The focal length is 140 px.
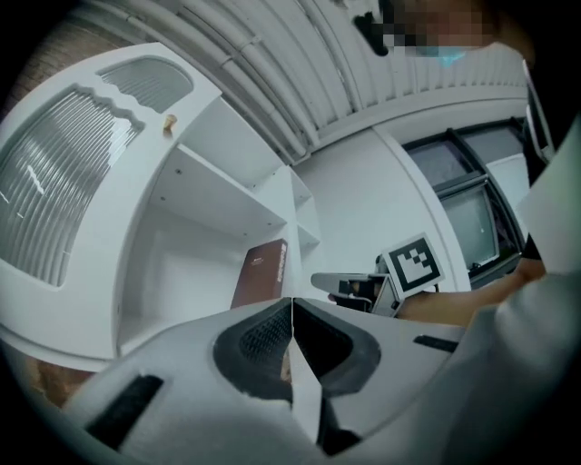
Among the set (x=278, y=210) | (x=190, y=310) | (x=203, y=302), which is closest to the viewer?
(x=190, y=310)

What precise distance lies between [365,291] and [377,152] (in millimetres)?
1331

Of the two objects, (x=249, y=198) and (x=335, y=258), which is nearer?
(x=249, y=198)

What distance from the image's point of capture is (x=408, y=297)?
0.410 feet

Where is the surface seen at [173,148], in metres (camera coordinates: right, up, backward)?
(-0.207, 0.148, -0.174)

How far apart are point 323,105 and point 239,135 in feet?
4.02

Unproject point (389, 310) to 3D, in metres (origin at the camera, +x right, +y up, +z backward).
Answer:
(0.120, -0.095, -0.133)

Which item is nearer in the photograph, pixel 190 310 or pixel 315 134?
pixel 190 310

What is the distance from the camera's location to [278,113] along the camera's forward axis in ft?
2.71

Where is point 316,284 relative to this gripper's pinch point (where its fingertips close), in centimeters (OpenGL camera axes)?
(3.3, -3.3, -10.7)

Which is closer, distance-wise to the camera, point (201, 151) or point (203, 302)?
point (203, 302)

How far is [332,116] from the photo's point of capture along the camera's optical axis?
1.19 metres

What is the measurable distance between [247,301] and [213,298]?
0.445ft

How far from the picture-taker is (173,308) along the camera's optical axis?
0.27m

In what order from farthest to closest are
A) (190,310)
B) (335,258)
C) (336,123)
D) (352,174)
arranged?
1. (336,123)
2. (352,174)
3. (335,258)
4. (190,310)

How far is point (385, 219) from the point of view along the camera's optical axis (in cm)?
83.9

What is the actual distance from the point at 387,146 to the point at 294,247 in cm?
128.6

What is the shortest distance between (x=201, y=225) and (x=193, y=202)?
0.12 meters

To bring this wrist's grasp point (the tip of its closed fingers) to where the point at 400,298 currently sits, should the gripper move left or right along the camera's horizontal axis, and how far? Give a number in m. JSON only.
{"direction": "right", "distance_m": 0.120}

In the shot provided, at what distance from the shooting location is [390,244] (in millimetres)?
776

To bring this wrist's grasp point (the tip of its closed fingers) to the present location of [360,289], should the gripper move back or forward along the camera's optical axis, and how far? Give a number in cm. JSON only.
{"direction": "forward", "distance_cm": 6.2}

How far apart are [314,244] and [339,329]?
652 millimetres

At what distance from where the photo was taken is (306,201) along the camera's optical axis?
823 mm

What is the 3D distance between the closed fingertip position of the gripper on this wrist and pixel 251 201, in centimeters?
29.8

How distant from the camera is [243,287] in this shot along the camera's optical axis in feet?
1.27

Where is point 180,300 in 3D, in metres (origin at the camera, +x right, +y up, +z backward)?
(-0.307, -0.187, -0.294)

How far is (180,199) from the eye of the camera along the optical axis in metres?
0.29
